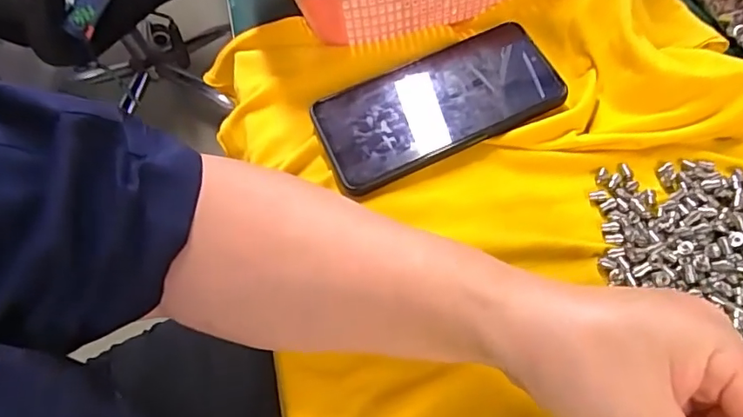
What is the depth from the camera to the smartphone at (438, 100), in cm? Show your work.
Edges: (326, 154), (548, 60)
True span parallel to the image plane ≈ 16.3 cm
Span in the image = √((548 − 326)² + (154 − 60)²) = 241 px
Focal length ≈ 510 px
Distance = focal length × true span ÷ span in the image = 510 × 16.3 ÷ 241 = 34.5 cm
